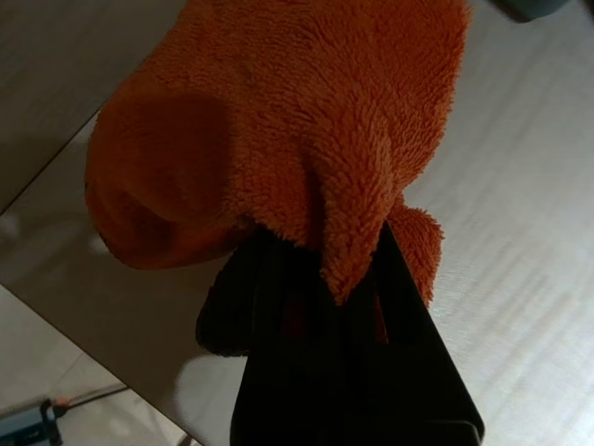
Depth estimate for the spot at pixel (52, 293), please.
About 23.8 cm.
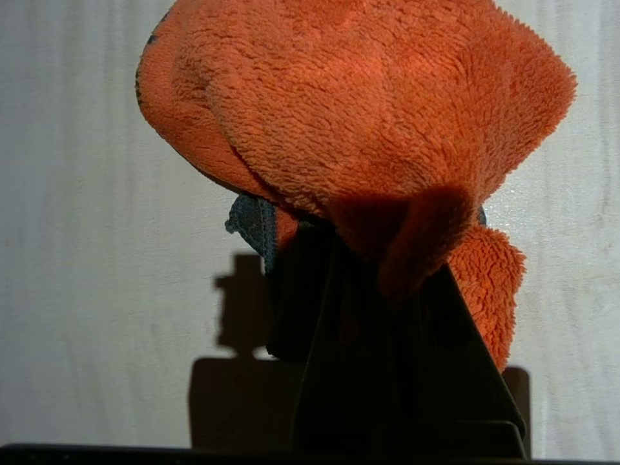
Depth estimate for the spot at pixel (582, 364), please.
About 13.5 cm.
